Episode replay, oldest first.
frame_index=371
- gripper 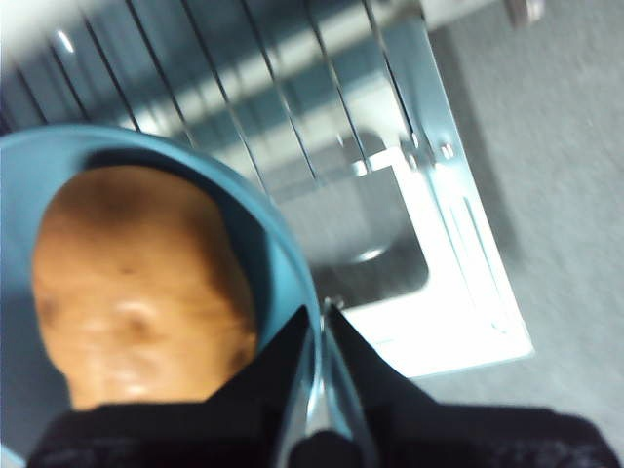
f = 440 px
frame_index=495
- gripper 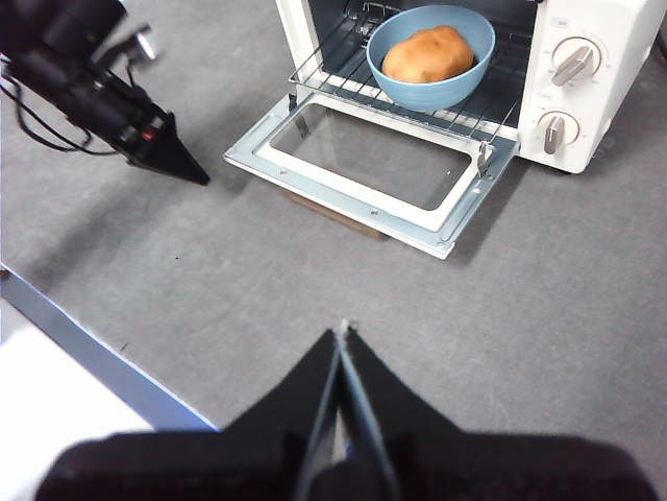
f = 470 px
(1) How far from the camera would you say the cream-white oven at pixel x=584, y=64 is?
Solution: 371 millimeters
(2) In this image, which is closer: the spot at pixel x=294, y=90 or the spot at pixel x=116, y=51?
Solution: the spot at pixel x=116, y=51
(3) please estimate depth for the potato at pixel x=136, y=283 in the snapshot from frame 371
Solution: 114 millimeters
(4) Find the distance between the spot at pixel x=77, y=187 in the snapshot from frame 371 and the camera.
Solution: 116 millimeters
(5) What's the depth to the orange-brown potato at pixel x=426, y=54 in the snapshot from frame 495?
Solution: 434 millimeters
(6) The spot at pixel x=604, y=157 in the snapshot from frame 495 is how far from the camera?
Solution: 510 millimeters
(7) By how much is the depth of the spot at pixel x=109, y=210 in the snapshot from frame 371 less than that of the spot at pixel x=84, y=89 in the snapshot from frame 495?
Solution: 315 millimeters
